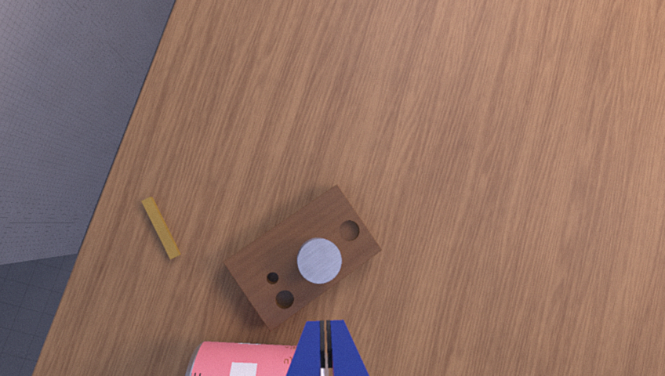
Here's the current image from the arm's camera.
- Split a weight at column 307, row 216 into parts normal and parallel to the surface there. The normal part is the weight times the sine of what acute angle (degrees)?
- 90 deg
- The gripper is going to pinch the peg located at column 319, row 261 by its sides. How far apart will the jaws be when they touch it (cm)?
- 4 centimeters
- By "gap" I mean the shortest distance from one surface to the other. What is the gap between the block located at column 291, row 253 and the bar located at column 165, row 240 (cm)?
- 4 centimeters
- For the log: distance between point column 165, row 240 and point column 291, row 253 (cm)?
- 12 centimeters
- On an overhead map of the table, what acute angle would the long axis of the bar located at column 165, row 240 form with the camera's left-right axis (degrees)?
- 63 deg
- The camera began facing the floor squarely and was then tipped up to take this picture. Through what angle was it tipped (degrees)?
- 9 deg
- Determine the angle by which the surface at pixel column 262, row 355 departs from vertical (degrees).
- 20 deg
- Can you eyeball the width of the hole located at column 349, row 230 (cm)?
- 2 centimeters
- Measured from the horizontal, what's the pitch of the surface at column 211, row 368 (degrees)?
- 48 deg
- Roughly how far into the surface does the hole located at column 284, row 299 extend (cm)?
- 1 centimeter
